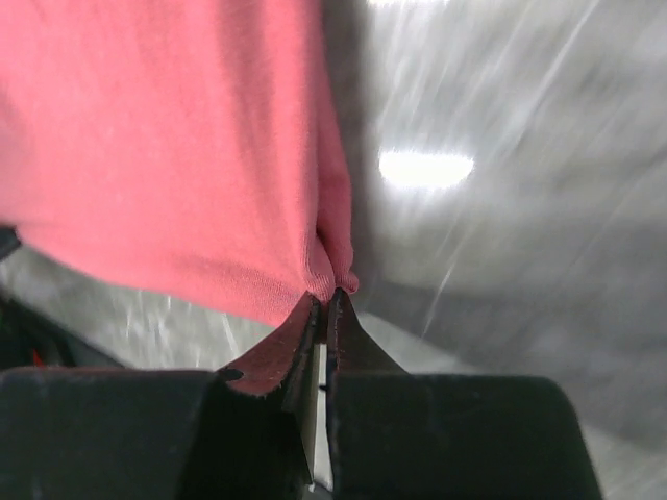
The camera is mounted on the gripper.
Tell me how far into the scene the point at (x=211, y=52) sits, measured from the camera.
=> The depth of the point at (x=211, y=52) is 5.1 inches.
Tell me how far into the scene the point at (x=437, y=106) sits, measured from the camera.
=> The depth of the point at (x=437, y=106) is 4.3 inches.
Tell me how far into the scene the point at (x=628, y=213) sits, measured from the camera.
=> The depth of the point at (x=628, y=213) is 3.7 inches.
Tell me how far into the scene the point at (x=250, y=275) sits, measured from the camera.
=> The depth of the point at (x=250, y=275) is 6.6 inches.
